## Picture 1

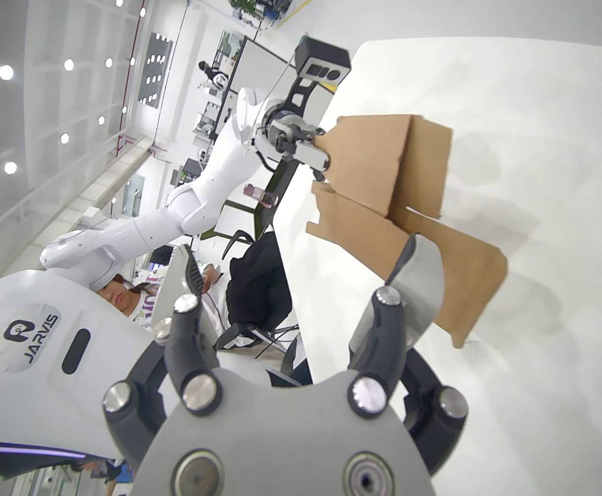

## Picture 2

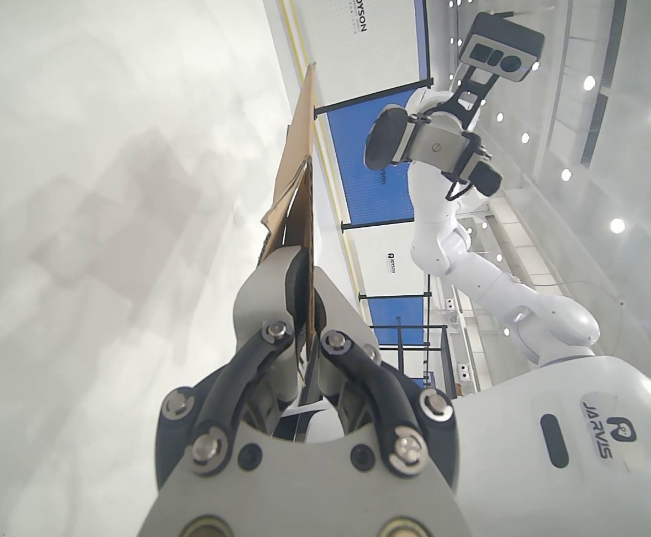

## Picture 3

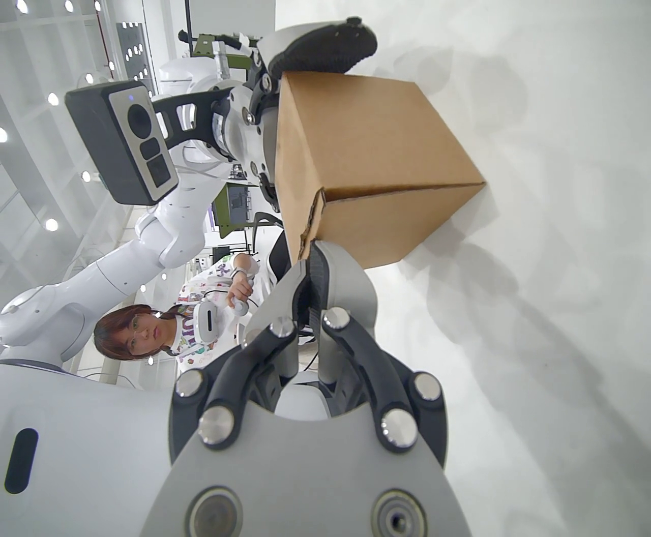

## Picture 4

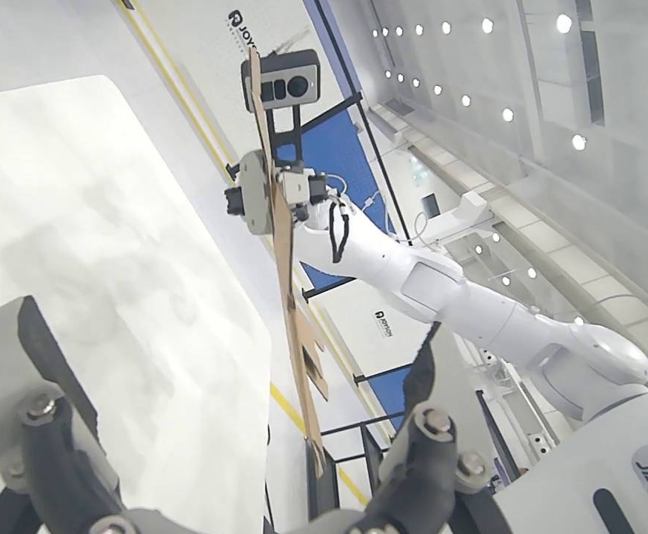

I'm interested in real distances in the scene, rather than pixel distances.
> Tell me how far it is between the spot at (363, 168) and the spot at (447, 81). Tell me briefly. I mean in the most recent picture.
Roughly 3.99 m.
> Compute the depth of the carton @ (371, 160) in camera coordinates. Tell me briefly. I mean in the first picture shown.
About 0.21 m from the camera.
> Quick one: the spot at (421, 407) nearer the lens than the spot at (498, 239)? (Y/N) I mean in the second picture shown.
Y
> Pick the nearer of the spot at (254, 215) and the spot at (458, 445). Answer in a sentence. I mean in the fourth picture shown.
That's the spot at (458, 445).
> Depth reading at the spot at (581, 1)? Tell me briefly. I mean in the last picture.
Roughly 3.87 m from the viewpoint.
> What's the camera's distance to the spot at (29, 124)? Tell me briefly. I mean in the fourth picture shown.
Roughly 0.32 m from the viewpoint.
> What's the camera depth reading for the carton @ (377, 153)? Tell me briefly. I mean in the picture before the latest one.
About 0.10 m from the camera.
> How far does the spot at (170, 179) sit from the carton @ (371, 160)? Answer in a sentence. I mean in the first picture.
They're about 6.81 m apart.
